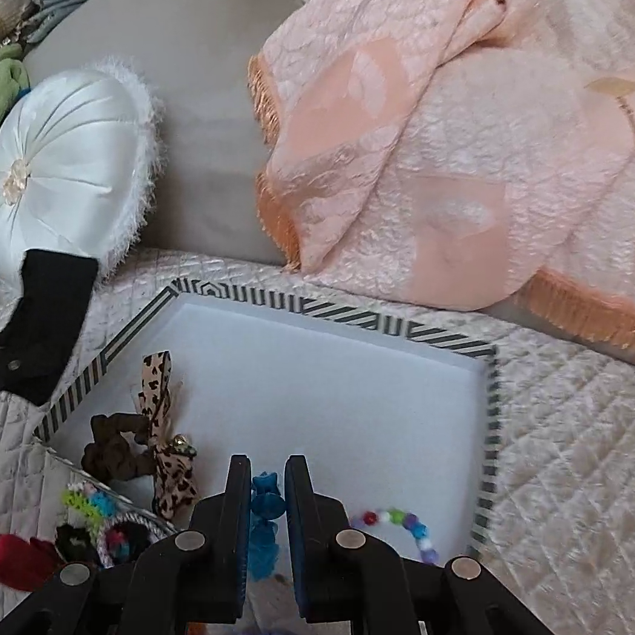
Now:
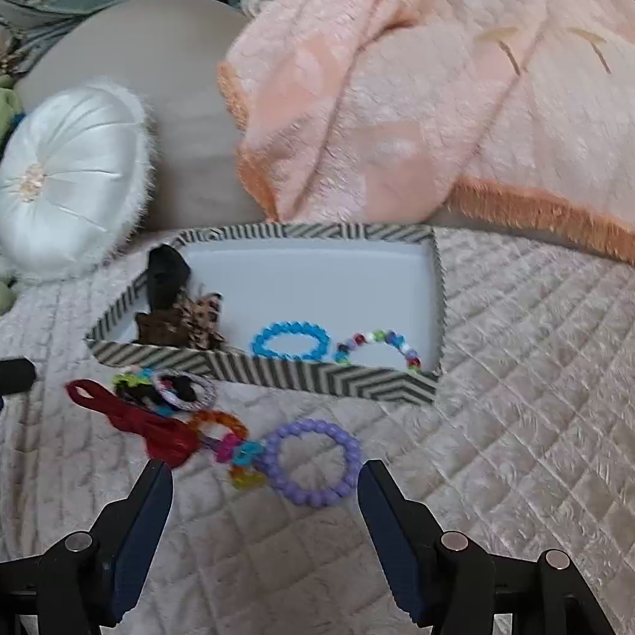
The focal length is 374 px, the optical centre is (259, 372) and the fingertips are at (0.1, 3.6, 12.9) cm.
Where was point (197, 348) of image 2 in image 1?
[156, 506]
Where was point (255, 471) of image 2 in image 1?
out of view
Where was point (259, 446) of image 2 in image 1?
out of view
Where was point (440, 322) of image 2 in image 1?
[479, 499]
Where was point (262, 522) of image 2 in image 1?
out of view
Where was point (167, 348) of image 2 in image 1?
[118, 493]
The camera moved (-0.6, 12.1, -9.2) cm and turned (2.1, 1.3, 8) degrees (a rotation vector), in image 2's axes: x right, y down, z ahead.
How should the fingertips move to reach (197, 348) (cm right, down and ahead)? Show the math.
Match in image 1: (156, 506)
Lens distortion: small
Without the rotation = (156, 506) rotated by (-2.1, -1.3, -8) degrees = (166, 536)
Shift in y = 536 - 348 = 188 px
Pixels from centre = 536 - 372 = 164 px
Depth = (focal length · move down - pixels from centre · move ahead) / shift = (374 · 12.1 - 164 · (-9.2)) / 188 = (4525.4 - (-1508.8)) / 188 = 6034.2 / 188 = 32.1 cm
Right of the camera = (x - centre x) · depth / focal length = (197 - 259) · 32.1 / 374 = -5.3 cm
Down from the camera = (y - centre y) · depth / focal length = (348 - 372) · 32.1 / 374 = -2.1 cm
Offset = (right, down, depth) - fingertips = (-5.3, -2.1, 32.1) - (0.1, 3.6, 12.9) = (-5.4, -5.7, 19.2) cm
Between the fingers? no
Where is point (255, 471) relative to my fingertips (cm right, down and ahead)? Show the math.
Match in image 1: out of view, so can't triangulate
Estimated depth ≈ 24.1 cm
Right of the camera = (x - centre x) · depth / focal length = (255 - 259) · 24.1 / 374 = -0.3 cm
Down from the camera = (y - centre y) · depth / focal length = (471 - 372) · 24.1 / 374 = 6.4 cm
Offset = (right, down, depth) - fingertips = (-0.3, 6.4, 24.1) - (0.1, 3.6, 12.9) = (-0.4, 2.8, 11.2) cm
Between the fingers? no
